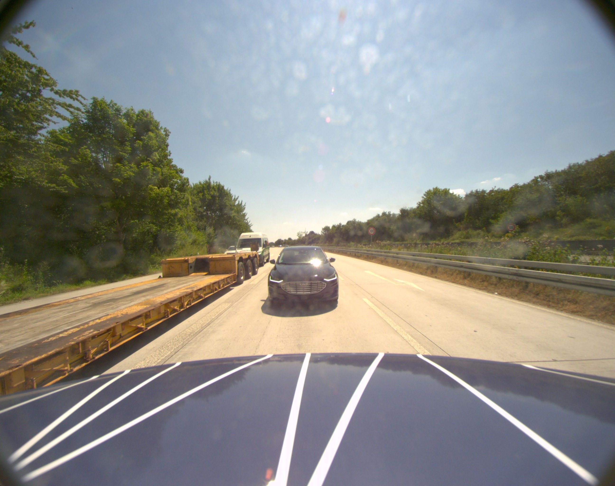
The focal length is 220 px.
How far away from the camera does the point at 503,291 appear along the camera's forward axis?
20.3 ft

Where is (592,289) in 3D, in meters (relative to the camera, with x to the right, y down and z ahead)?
(5.62, 0.87, 4.27)

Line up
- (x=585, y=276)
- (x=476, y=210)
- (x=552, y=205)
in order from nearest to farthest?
(x=585, y=276)
(x=552, y=205)
(x=476, y=210)

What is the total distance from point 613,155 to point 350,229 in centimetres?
5744

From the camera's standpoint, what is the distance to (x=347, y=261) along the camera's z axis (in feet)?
60.8

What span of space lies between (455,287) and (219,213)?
36090 millimetres

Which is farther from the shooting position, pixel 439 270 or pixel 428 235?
pixel 428 235

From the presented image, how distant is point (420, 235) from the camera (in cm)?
3875

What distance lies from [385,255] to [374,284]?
24.0 feet

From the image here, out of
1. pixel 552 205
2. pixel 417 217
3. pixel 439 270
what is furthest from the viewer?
pixel 417 217

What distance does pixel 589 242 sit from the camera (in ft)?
50.5

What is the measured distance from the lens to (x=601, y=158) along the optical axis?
17203 mm

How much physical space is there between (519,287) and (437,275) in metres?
3.09

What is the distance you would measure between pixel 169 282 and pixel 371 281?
7683mm

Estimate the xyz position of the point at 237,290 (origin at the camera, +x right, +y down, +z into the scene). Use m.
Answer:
(-2.63, 1.68, 8.01)

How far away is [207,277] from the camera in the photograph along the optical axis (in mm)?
7902

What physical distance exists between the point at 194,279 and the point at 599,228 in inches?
1043

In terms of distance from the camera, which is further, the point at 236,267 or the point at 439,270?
the point at 439,270

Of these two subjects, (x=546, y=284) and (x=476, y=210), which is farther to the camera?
(x=476, y=210)

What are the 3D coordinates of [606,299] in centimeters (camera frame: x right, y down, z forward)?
(560, 102, 407)

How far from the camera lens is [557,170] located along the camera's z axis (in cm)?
2157

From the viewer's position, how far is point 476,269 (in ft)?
23.5

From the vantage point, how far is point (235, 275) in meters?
7.93
